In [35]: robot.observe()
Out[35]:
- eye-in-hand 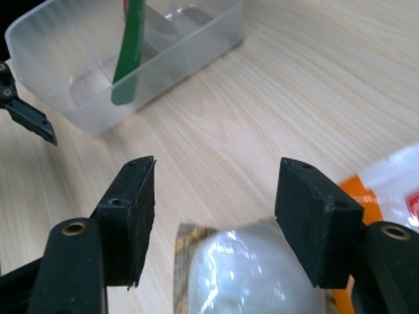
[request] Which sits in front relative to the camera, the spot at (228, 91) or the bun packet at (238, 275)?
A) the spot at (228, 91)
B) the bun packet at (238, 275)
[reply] B
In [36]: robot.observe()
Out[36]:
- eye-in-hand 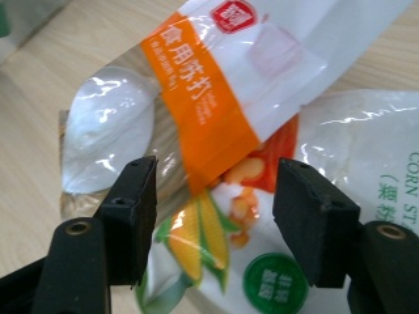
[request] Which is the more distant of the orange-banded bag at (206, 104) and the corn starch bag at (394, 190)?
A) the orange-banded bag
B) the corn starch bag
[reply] A
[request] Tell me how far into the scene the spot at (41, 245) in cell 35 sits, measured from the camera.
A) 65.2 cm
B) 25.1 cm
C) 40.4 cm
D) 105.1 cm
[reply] B
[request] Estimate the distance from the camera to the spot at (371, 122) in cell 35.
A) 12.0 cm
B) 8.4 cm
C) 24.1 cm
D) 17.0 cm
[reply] C
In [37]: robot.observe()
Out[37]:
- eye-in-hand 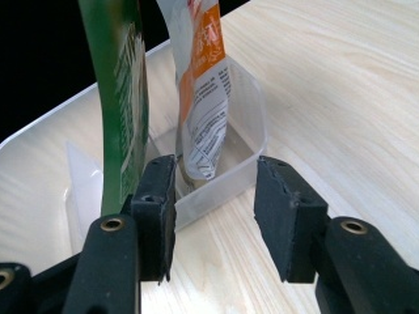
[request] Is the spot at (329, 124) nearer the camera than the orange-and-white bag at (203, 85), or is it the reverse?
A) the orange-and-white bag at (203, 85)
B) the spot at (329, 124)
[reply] A
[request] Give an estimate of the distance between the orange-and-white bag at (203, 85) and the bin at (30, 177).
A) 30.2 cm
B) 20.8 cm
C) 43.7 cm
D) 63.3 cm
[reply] B
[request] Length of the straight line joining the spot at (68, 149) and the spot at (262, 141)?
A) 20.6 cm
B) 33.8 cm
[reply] A
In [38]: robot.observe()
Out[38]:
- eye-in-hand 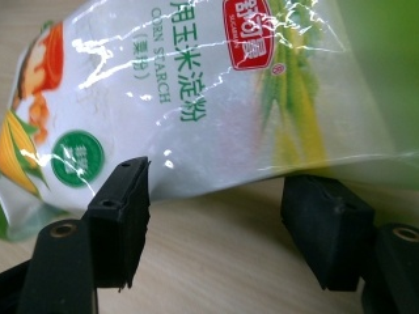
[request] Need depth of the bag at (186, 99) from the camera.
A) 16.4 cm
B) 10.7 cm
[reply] B
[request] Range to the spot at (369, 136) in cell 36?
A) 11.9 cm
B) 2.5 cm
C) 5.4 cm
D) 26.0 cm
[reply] A
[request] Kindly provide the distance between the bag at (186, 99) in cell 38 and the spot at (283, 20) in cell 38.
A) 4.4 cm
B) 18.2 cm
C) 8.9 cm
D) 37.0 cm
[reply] A
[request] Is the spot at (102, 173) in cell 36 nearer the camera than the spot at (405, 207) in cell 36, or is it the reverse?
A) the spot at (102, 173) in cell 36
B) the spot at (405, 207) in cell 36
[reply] B
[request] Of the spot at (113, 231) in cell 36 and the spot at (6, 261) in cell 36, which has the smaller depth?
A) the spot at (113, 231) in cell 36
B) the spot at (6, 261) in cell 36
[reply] A
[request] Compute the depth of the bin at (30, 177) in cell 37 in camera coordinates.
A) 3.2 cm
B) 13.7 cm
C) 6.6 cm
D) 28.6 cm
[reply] D
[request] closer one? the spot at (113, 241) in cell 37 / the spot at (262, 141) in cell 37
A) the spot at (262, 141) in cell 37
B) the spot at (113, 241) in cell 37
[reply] B
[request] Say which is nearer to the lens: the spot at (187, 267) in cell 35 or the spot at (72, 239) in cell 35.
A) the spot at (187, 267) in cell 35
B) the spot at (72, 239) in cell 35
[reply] B
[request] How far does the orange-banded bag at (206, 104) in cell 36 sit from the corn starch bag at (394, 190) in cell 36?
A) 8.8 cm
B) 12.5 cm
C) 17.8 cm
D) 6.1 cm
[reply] A
